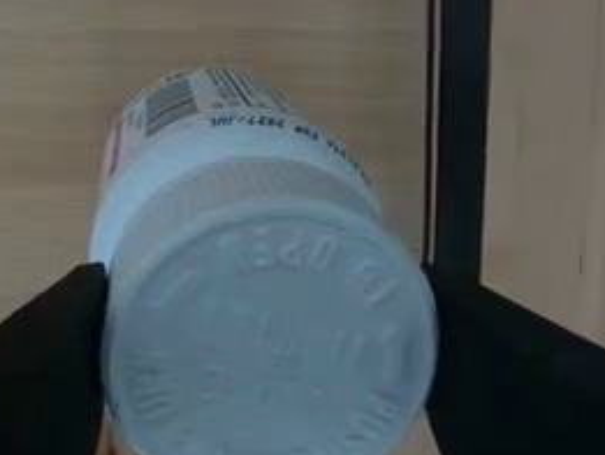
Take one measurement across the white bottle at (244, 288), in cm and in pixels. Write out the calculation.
Real size ≈ 3.9 cm
Edges: (108, 303), (421, 269)
Apparent size = √((421 − 108)² + (303 − 269)²) = 315 px
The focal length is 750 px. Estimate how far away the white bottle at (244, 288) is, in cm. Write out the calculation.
Distance from the camera = focal length × real size ÷ apparent size = 750 × 3.9 ÷ 315 = 9.3 cm
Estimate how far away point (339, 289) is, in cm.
9.4
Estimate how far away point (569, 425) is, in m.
0.070
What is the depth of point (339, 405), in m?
0.098
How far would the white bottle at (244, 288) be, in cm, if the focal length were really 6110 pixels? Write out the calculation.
Distance from the camera = focal length × real size ÷ apparent size = 6110 × 3.9 ÷ 315 = 75.6 cm
